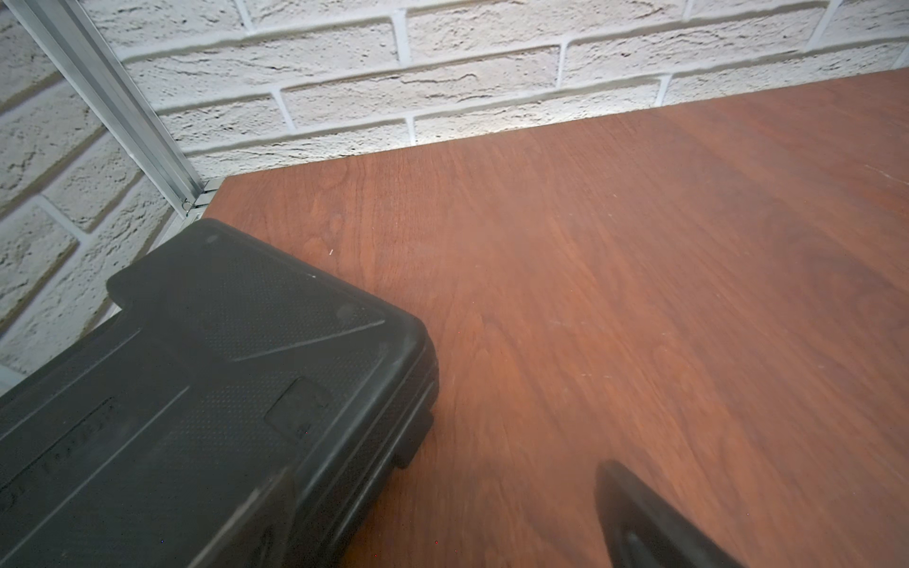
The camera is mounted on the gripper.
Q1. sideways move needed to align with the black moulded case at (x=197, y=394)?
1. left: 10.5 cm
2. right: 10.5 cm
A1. 1

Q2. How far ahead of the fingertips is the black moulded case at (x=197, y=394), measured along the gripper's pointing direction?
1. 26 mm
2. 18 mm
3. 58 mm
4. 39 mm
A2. 4

